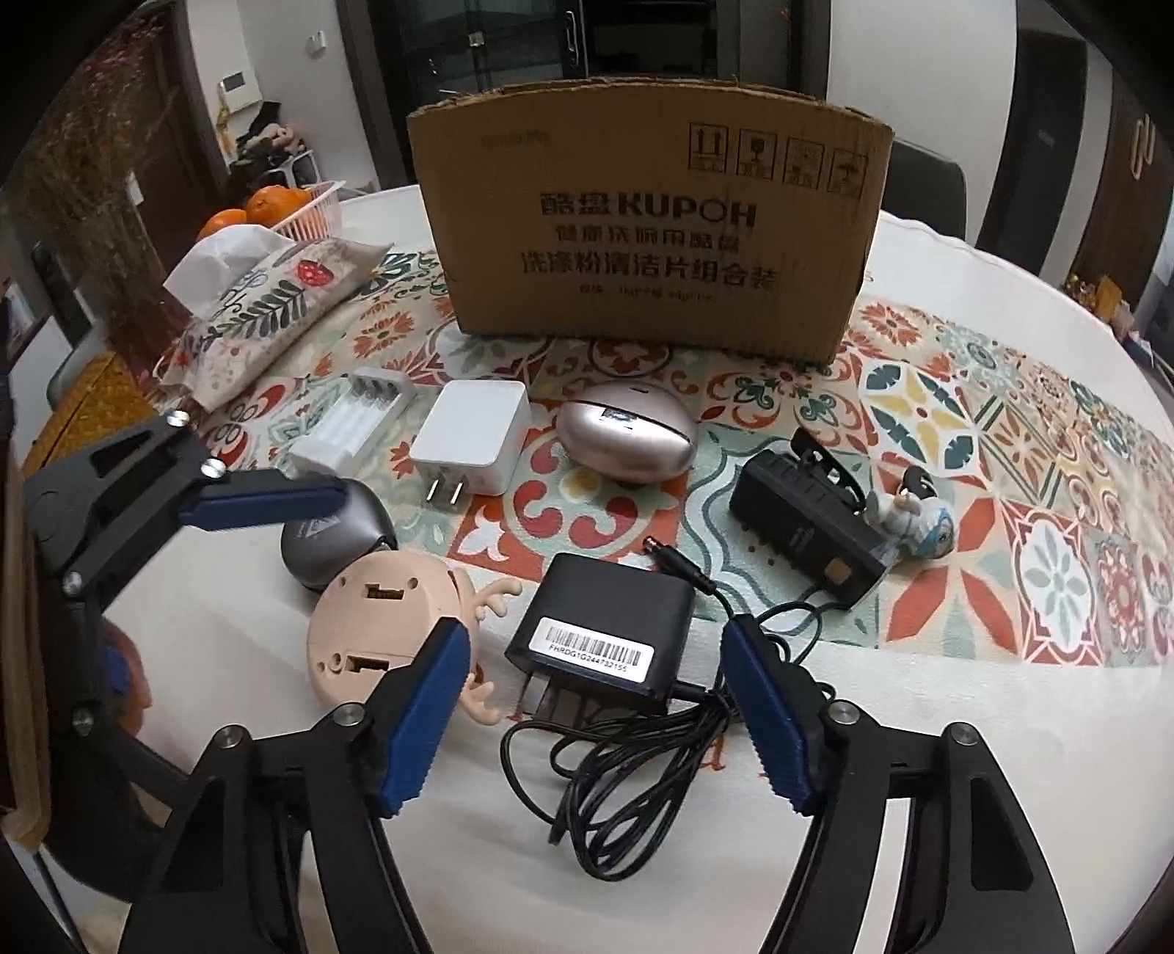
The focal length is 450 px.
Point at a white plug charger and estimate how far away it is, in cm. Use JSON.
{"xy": [475, 428], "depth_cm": 19.5}
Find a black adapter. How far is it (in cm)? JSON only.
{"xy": [605, 630], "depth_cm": 13.2}
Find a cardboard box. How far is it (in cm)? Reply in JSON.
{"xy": [711, 213], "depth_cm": 16.6}
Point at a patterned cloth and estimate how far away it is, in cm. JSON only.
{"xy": [927, 385], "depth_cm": 22.7}
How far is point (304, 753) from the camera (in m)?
0.06
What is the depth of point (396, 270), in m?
0.35
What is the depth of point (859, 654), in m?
0.15
